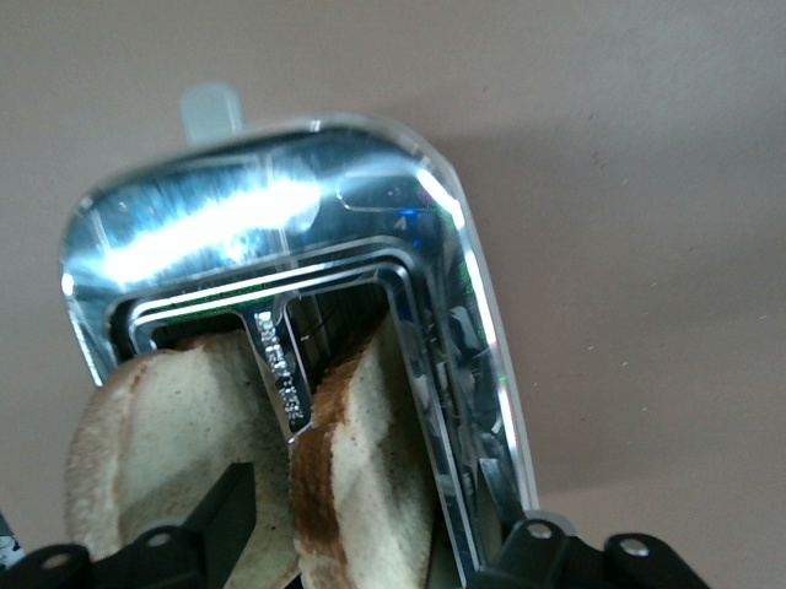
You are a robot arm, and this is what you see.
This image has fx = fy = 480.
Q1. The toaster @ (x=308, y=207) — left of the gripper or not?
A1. Yes.

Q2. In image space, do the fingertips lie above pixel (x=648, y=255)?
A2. No.

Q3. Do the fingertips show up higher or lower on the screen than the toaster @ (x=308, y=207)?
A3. Lower.

